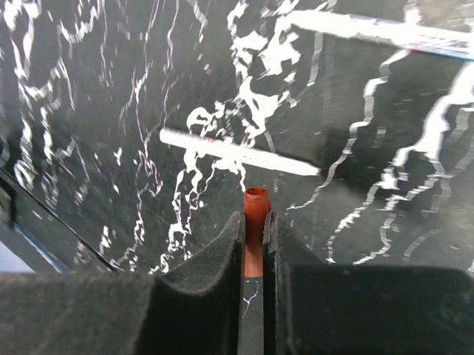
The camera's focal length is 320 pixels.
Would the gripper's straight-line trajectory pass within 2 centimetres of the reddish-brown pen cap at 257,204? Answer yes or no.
yes
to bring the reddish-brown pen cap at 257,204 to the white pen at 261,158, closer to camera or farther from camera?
farther
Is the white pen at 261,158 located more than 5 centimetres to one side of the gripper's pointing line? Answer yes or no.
no
